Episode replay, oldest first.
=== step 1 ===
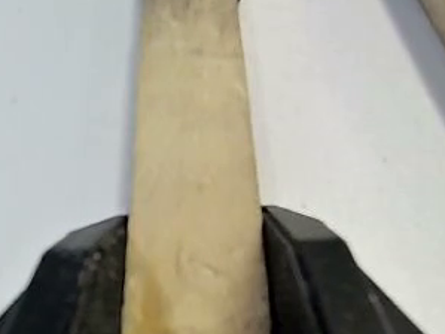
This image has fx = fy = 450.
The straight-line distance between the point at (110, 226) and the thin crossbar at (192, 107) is 3.8 centimeters.
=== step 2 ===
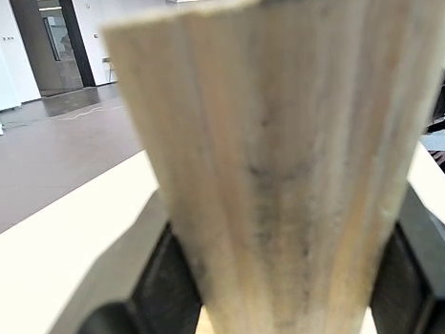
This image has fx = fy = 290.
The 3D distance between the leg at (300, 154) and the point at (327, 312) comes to 4.0 centimeters.
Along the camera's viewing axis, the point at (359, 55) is 4.5 centimeters out.
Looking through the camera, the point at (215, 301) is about 7.2 centimeters away.
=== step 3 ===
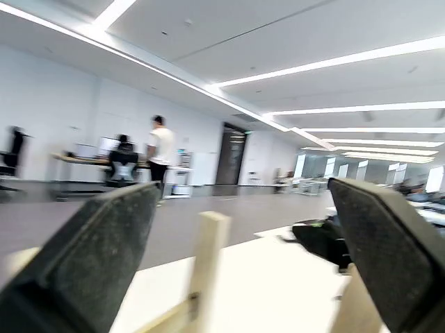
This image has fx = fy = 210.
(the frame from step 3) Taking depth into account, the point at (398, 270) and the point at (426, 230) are 1.6 centimeters apart.
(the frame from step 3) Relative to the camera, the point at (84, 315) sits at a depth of 6.7 centimeters.
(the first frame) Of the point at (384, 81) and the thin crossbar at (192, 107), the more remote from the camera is the point at (384, 81).
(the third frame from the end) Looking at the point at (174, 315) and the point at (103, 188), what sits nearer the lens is the point at (174, 315).
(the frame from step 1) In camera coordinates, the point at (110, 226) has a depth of 8.4 centimeters.
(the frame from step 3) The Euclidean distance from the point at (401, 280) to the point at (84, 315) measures 10.3 centimeters.
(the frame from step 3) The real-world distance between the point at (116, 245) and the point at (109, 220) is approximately 1.1 centimeters.
